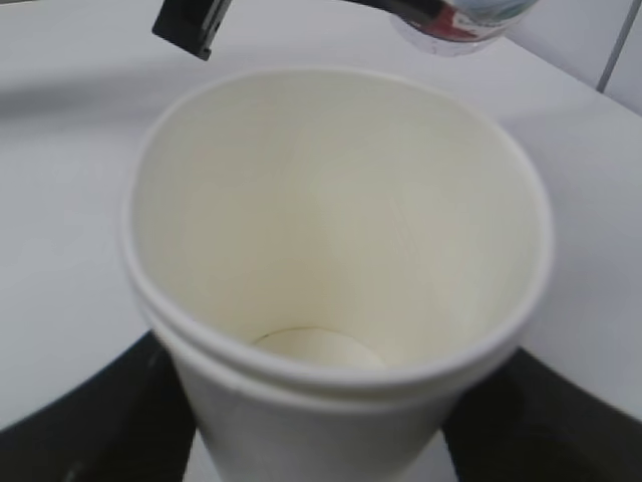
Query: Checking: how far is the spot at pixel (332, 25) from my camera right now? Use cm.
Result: About 53.8 cm
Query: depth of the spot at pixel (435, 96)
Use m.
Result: About 0.101 m
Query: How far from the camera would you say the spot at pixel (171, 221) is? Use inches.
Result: About 3.8 in
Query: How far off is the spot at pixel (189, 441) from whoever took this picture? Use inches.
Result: About 4.1 in
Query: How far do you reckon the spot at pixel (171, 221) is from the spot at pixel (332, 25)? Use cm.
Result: About 49.3 cm
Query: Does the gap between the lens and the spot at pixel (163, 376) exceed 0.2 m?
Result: No
